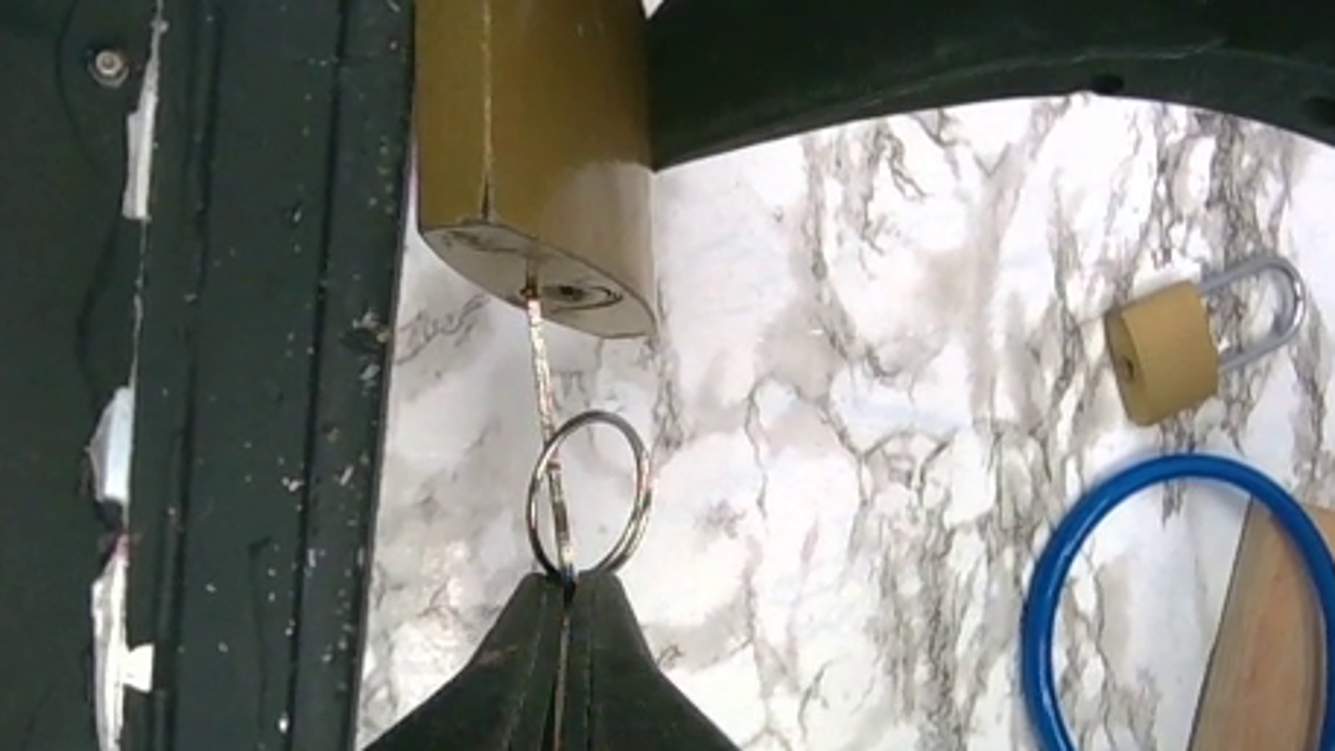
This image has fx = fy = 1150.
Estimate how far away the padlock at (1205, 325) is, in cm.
54.0
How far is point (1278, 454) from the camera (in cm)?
57.4
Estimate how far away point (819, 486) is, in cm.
48.8
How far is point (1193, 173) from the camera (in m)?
0.541
